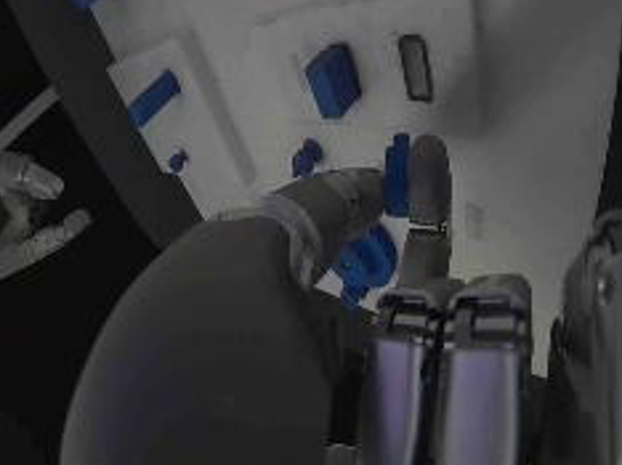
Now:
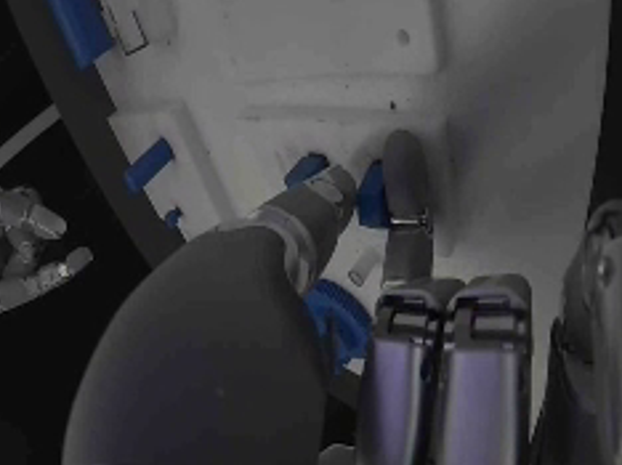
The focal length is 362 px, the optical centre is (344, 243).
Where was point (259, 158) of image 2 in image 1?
[273, 65]
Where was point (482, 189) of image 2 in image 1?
[514, 61]
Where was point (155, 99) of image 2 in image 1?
[158, 34]
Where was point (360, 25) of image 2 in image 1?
out of view
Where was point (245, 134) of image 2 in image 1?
[259, 40]
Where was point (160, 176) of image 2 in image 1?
[164, 113]
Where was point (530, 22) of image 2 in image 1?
out of view
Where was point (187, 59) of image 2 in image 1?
out of view
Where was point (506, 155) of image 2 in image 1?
[538, 18]
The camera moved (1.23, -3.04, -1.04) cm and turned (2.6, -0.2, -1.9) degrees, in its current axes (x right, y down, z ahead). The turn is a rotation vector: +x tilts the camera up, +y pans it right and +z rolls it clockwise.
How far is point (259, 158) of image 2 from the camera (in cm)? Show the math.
Same point in image 1: (273, 65)
Lens distortion: too large to triangulate
Depth by eye ~ 19.3 cm
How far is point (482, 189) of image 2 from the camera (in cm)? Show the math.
Same point in image 1: (514, 61)
Lens distortion: too large to triangulate
Depth by eye ~ 13.2 cm
